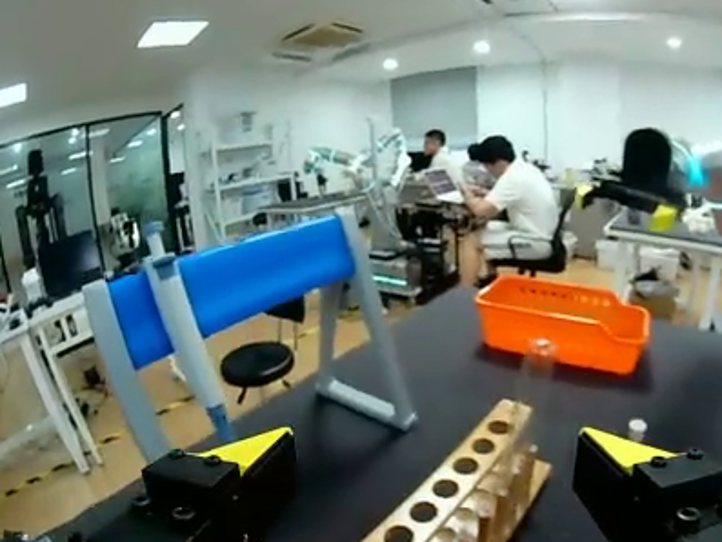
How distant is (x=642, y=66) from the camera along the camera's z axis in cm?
351.2

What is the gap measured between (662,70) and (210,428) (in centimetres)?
589.4

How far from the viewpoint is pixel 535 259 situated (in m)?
2.269

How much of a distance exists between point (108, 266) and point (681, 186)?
596.6 cm

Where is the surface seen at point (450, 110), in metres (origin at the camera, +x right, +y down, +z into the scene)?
(1.317, -2.569, 5.632)

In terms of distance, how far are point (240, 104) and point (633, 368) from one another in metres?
5.130

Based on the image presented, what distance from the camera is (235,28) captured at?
313.3 cm

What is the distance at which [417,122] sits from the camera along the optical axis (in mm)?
6080

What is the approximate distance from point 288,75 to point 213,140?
1.631 meters

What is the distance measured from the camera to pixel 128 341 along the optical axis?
0.258 m

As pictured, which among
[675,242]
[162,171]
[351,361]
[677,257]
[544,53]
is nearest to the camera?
[351,361]

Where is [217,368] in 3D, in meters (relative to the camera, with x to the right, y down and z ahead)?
(-0.916, 0.584, 2.252)

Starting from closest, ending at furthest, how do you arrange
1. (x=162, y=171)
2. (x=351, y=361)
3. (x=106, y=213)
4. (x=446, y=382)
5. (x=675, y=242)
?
(x=446, y=382)
(x=351, y=361)
(x=675, y=242)
(x=106, y=213)
(x=162, y=171)

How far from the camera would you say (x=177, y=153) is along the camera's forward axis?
5.190 metres

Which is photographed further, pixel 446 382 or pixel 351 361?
pixel 351 361

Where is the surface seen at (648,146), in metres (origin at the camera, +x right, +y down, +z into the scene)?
(0.348, -0.166, 0.367)

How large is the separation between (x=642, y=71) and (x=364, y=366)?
211.44 inches

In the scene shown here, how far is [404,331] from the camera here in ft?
2.394

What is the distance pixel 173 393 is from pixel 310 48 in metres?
4.084

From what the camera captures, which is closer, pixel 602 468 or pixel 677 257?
pixel 602 468

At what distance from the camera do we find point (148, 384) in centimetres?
208.2

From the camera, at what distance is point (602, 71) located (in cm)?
383.7
